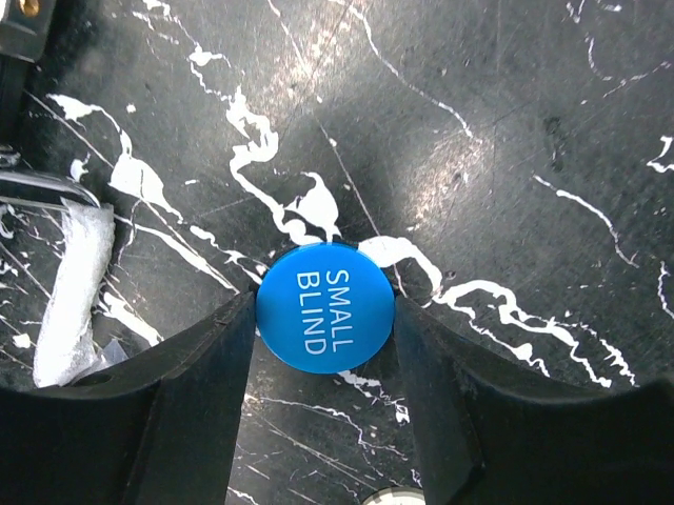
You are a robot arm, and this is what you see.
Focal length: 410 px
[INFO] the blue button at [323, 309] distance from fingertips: 4 mm
